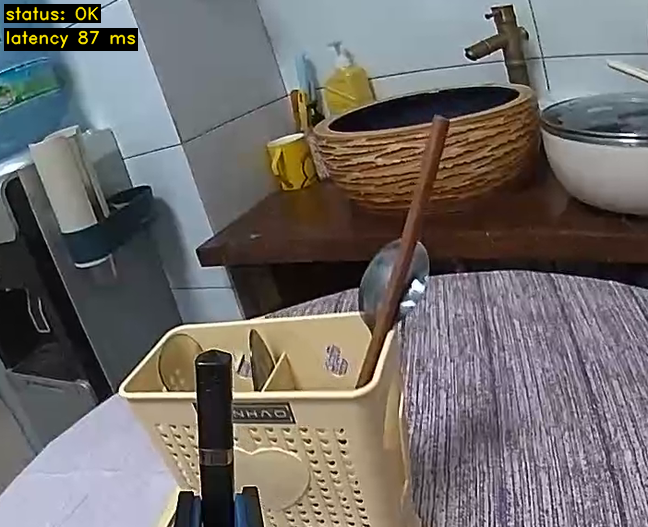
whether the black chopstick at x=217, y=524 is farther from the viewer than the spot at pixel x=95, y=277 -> nope
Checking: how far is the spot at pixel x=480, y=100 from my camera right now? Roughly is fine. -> About 103 centimetres from the camera.
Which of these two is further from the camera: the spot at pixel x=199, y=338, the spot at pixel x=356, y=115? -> The spot at pixel x=356, y=115, I'd say.
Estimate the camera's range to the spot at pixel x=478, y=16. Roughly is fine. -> I'd say 105 centimetres.
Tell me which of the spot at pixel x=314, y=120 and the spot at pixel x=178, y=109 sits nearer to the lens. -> The spot at pixel x=178, y=109 is in front.
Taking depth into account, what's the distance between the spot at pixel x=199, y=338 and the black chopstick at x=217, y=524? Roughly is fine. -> They're about 25 centimetres apart.
